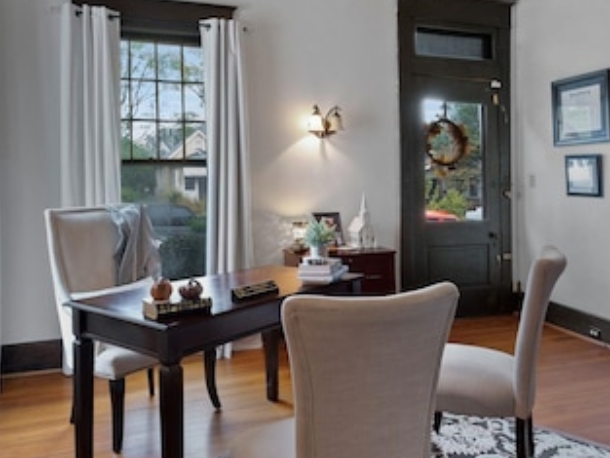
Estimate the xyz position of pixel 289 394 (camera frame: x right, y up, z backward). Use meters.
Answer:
(-0.08, -1.01, -3.83)

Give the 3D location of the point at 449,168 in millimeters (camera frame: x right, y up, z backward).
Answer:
(1320, 555, -5398)

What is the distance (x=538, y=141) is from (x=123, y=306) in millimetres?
4070

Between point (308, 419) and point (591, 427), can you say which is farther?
point (591, 427)

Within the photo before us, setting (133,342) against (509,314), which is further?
(509,314)

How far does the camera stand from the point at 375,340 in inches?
64.3

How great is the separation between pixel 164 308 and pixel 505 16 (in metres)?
4.55

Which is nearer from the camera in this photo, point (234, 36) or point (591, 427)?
point (591, 427)

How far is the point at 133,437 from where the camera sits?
330 centimetres

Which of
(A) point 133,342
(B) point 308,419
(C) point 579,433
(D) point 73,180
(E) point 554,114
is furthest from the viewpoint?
(E) point 554,114

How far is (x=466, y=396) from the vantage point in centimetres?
253

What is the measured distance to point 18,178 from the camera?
4264 mm

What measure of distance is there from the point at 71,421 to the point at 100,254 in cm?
92

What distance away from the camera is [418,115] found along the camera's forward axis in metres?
5.25

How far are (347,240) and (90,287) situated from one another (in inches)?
85.8

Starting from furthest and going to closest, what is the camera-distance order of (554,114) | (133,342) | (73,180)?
(554,114), (73,180), (133,342)

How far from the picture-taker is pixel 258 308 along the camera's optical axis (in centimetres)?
262

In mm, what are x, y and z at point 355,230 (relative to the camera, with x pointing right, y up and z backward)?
(419, -8, -4890)

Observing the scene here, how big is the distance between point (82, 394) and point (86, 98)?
2.23 m

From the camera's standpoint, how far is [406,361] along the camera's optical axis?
1.71 metres

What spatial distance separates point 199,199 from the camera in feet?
15.7

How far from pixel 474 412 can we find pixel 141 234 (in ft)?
7.58

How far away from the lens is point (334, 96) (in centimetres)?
500
